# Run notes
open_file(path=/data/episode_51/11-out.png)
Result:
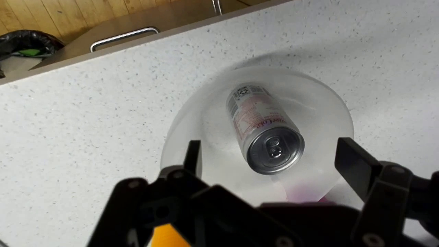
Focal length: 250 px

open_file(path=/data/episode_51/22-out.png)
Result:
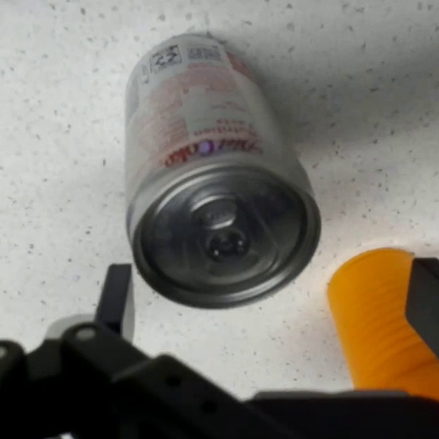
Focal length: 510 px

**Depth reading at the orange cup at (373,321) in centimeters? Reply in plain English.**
25.7 cm or so.

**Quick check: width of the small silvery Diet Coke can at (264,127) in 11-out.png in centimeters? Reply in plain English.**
5.1 cm, roughly.

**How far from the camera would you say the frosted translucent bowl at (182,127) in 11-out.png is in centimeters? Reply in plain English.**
About 23.3 cm from the camera.

